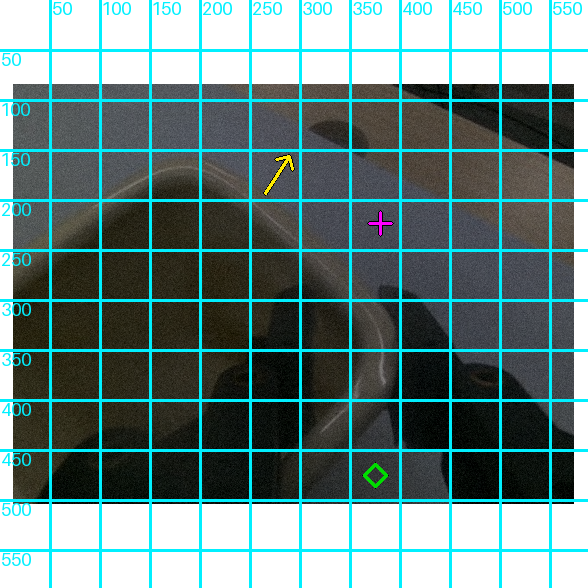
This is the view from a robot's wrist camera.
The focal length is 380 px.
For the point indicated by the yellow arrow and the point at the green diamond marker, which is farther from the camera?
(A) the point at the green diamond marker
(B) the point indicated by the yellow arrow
B
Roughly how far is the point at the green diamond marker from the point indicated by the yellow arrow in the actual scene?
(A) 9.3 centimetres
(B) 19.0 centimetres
B
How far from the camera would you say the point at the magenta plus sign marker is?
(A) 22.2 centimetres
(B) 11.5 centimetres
A
